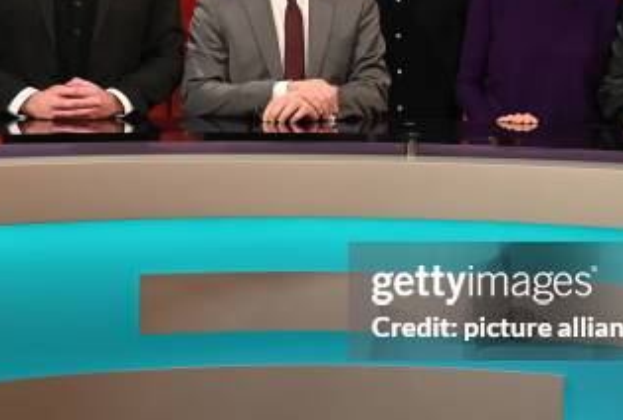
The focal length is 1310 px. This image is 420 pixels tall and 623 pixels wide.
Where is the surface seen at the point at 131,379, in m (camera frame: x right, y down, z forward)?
(-0.26, 0.24, 1.89)

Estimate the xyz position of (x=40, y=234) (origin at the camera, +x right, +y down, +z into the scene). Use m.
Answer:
(-0.39, 0.04, 1.87)

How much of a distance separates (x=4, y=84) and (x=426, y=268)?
4.17ft

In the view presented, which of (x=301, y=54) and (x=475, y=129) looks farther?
(x=301, y=54)

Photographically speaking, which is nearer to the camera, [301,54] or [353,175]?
[353,175]

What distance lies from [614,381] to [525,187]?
342 mm

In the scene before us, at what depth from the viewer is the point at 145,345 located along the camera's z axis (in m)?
1.90

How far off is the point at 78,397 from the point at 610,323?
0.75 m

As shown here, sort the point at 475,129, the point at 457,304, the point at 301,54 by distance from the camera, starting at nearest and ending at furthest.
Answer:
1. the point at 457,304
2. the point at 475,129
3. the point at 301,54

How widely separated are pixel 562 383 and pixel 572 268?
253 mm

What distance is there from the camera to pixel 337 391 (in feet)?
6.45

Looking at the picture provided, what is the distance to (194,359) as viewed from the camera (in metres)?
1.92

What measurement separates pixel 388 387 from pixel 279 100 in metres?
0.66

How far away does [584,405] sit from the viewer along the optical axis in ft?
6.57

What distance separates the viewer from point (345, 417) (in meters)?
1.97

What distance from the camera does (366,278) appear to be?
1.85 meters

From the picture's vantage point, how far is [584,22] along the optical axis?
9.47 ft

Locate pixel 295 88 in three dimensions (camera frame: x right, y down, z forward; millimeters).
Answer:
(-31, -236, 2544)

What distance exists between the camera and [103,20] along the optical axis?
2.88 m

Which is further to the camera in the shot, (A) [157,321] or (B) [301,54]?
(B) [301,54]

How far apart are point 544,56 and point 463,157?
1.05m

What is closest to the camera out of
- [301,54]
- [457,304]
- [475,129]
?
[457,304]

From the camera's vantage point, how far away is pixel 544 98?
2914mm
